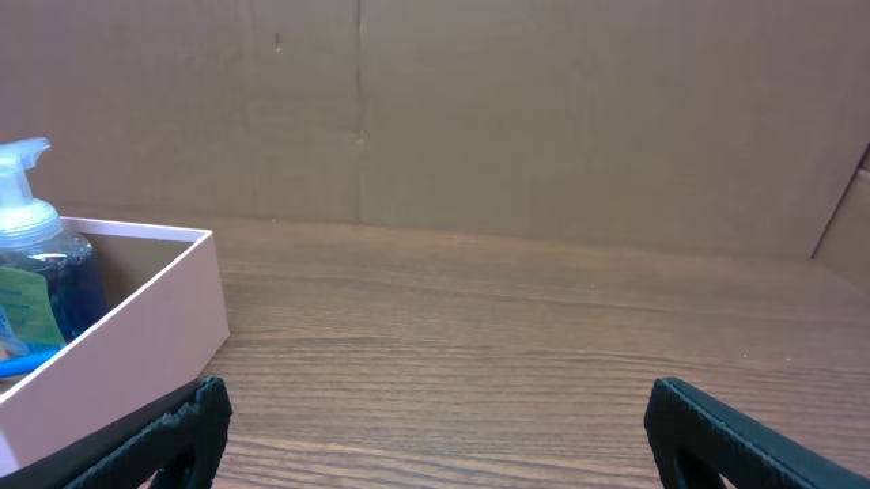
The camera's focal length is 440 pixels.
In gripper-forward terms, how far away is the white cap from the tips?
[1] 20.1 cm
[2] 35.7 cm
[3] 11.3 cm
-> 1
Based on this wrist cam shot, is the white cap left of where the TCP is now?
[1] Yes
[2] No
-> 1
Need depth of the bottle from the camera.
[1] 60.2 cm
[2] 15.8 cm
[3] 30.8 cm
[4] 117.5 cm
-> 3
Find the left/right offset of the bottle relative to the tips of the gripper.
[1] left 26.9 cm
[2] right 26.9 cm
-> 1
